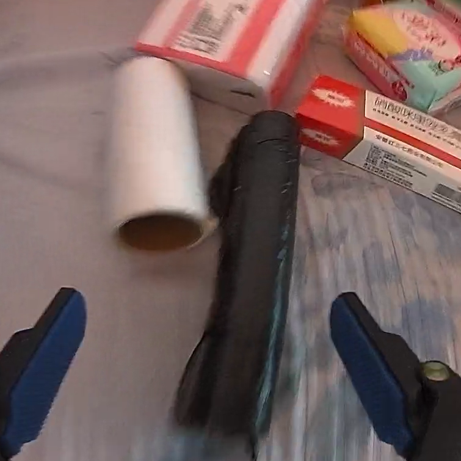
To get the black roll at x=247, y=270 sliding toward the white roll at x=154, y=154, which side of it do I hit, left or right, camera view?
A: right B: left
-> A
Suppose a fan blew on the white roll at x=154, y=154 from the side that faces the centre of the picture. Which way would it get pushed, left or right?
A: right B: left
-> B
In OpenGL-style texture coordinates with v = 0 at the bottom of the image, which has the smaller v, the white roll at x=154, y=154 or the black roll at x=247, y=270?
A: the black roll B: the white roll
-> A
If you slide a card upward over the picture from the bottom, which of the black roll at x=247, y=270 or the white roll at x=154, y=154 disappears later?
A: the white roll B: the black roll
-> A
